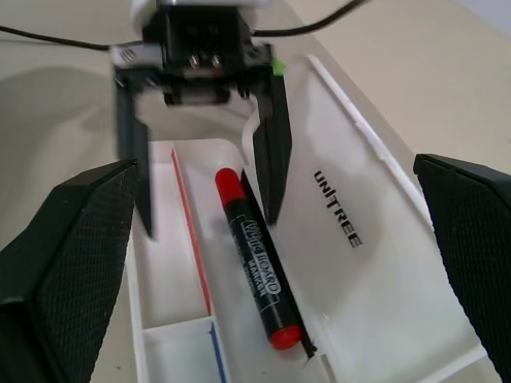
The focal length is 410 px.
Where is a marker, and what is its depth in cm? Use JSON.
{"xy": [279, 320], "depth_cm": 21.8}
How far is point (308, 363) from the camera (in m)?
0.21
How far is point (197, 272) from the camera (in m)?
0.25
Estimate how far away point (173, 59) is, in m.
0.18
